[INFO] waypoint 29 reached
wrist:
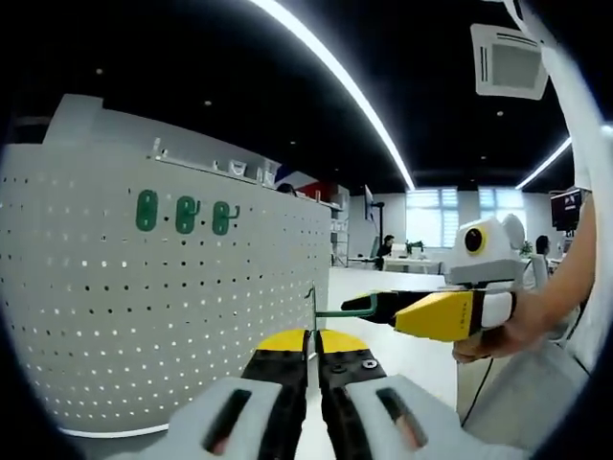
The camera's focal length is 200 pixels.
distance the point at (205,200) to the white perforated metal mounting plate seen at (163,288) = 121 millimeters
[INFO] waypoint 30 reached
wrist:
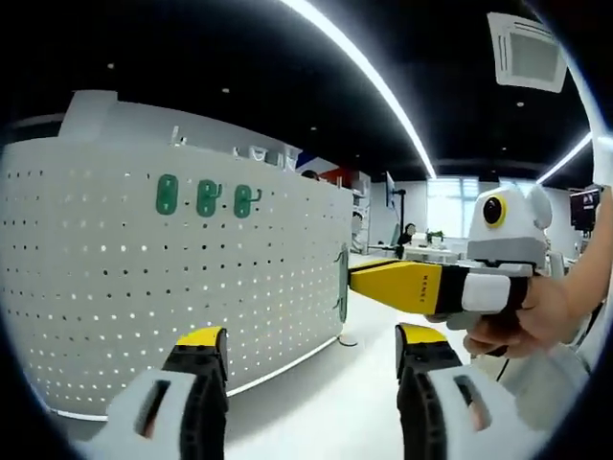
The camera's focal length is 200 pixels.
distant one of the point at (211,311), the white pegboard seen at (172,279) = the point at (211,311)
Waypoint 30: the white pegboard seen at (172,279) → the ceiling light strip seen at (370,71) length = 2254 millimeters
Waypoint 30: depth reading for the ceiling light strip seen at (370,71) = 1480 millimeters
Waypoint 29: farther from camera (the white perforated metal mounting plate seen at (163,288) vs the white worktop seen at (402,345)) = the white worktop
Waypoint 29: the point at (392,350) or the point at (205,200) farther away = the point at (392,350)
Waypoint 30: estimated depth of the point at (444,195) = 4662 millimeters
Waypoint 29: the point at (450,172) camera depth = 4016 millimeters
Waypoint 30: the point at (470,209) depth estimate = 4212 millimeters
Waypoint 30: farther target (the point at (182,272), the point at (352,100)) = the point at (352,100)
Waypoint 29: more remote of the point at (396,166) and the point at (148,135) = the point at (396,166)
